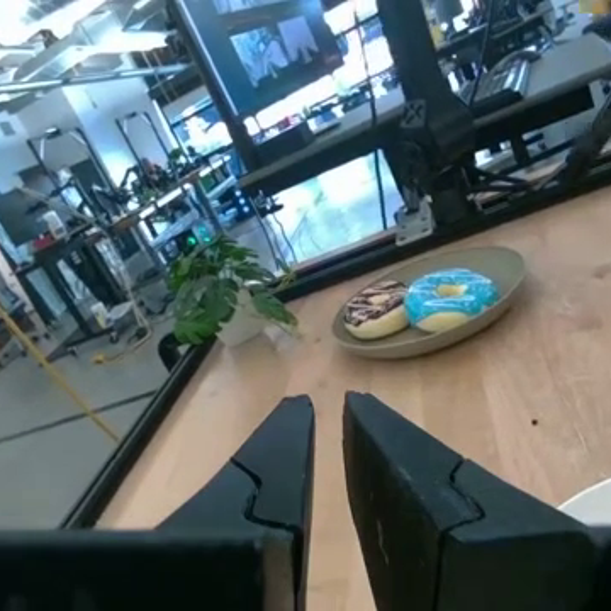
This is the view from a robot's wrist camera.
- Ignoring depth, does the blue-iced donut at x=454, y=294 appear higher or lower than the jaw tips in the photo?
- In the photo, the blue-iced donut at x=454, y=294 appears higher than the jaw tips.
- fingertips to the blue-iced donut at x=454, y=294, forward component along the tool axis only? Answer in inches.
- Roughly 14.7 inches.
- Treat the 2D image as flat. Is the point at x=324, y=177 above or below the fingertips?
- In the 2D image, the point at x=324, y=177 is above the fingertips.
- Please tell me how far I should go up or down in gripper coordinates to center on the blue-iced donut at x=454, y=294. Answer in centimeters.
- The up/down move of the end effector in its own frame that lines it up with the blue-iced donut at x=454, y=294 is 9.9 centimeters down.
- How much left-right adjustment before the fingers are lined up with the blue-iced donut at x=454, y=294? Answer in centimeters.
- Roughly 15.3 centimeters to the right for the blue-iced donut at x=454, y=294.
